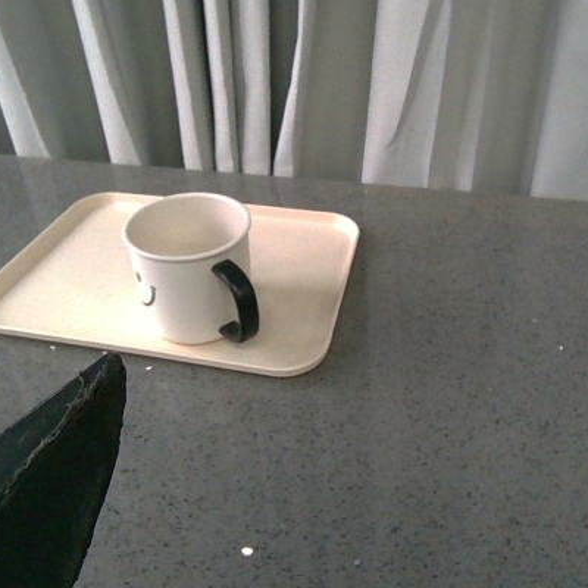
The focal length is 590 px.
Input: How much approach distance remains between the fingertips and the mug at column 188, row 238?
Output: 34.7 centimetres
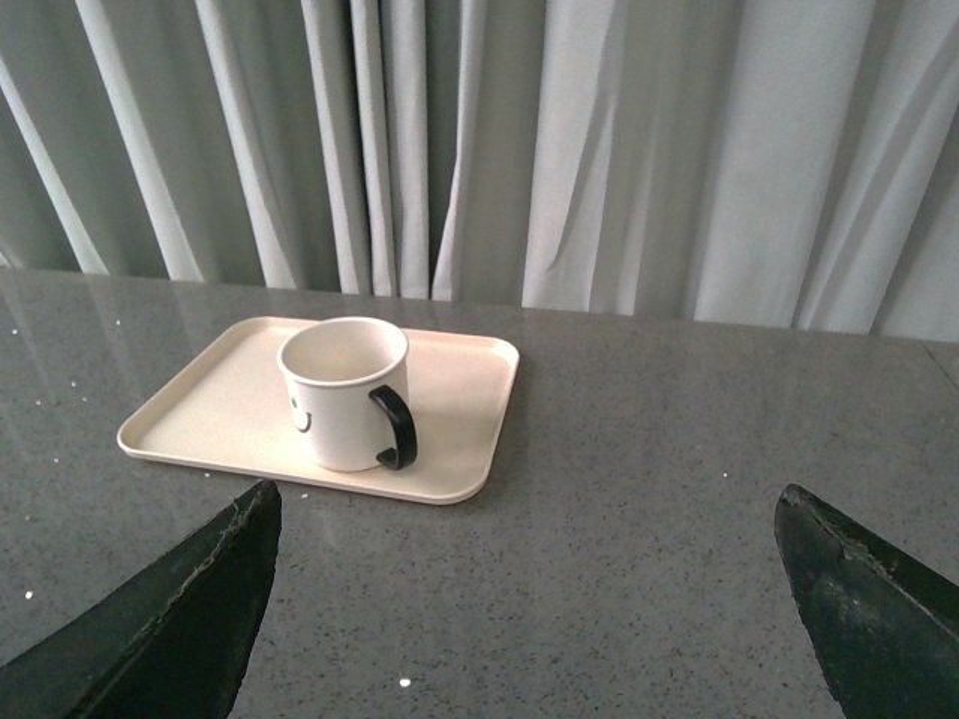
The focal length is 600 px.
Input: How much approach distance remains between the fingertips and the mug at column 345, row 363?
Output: 34.6 centimetres
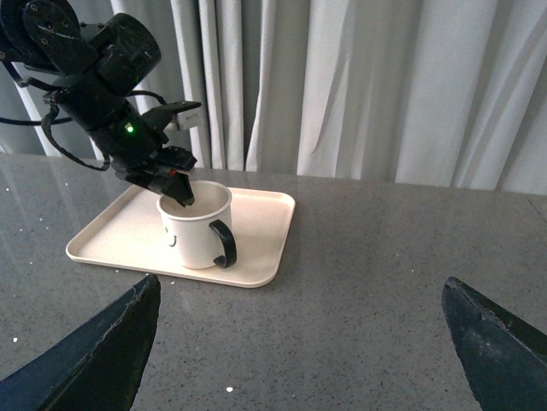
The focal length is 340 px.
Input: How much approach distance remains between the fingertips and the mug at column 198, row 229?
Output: 26.3 centimetres
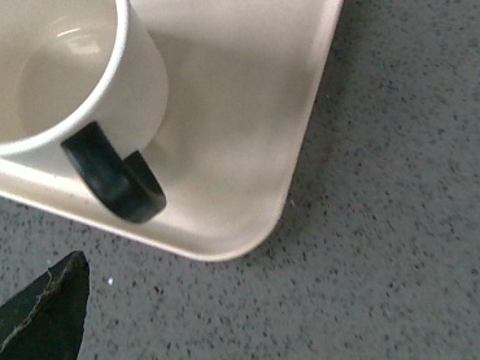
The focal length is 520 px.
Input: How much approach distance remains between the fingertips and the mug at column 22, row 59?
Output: 18.2 centimetres
